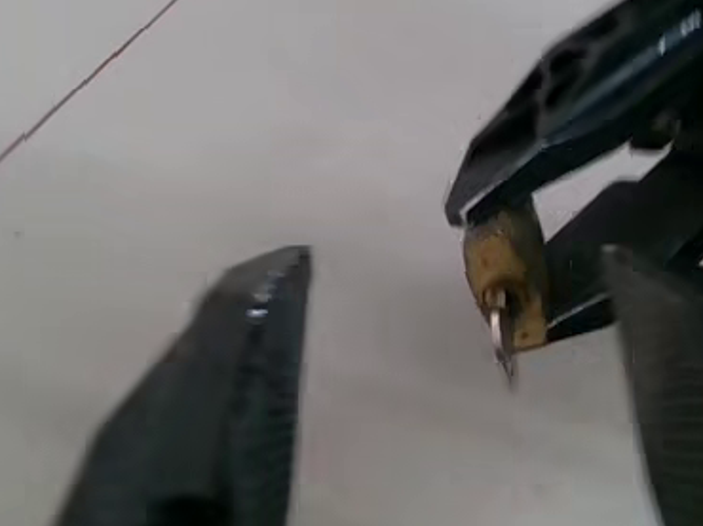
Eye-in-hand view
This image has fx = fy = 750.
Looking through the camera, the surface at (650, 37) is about 123 millimetres away.
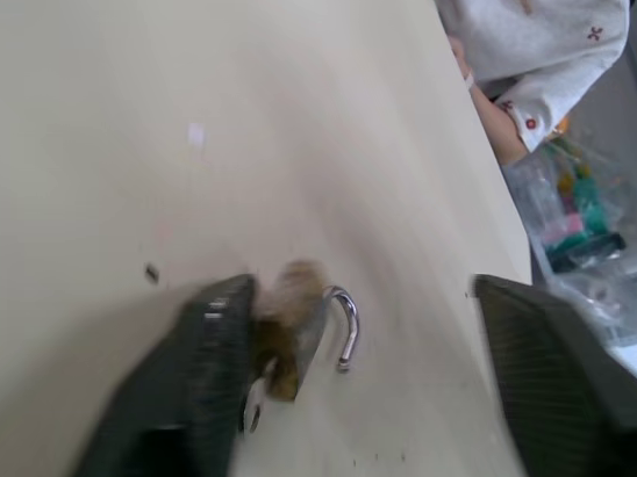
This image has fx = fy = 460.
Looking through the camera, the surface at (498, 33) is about 863 millimetres away.
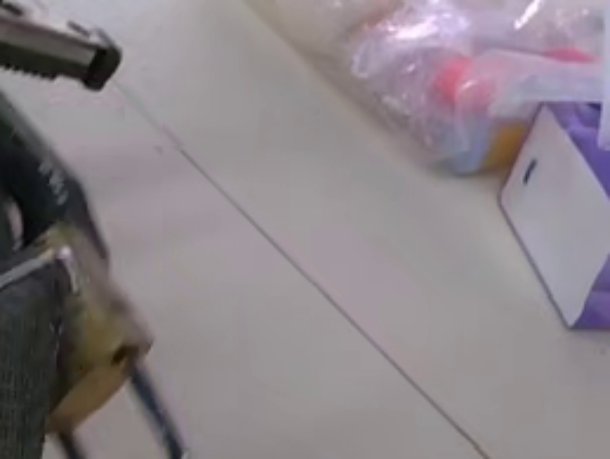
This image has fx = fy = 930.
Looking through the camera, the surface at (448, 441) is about 326 millimetres away.
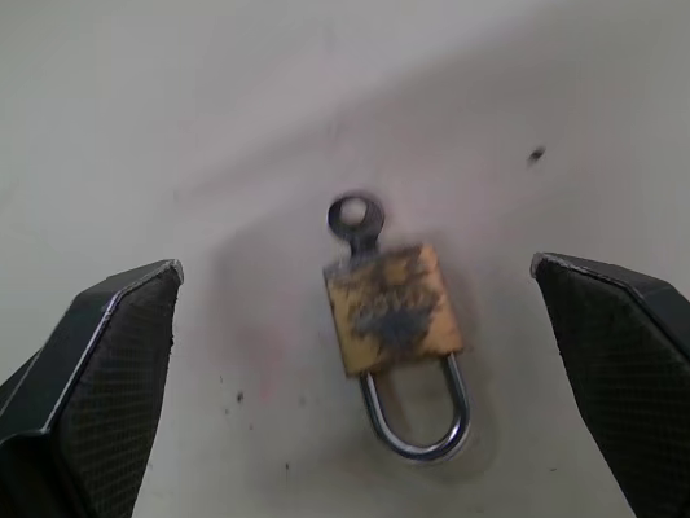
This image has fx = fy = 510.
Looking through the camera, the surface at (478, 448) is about 96 millimetres away.
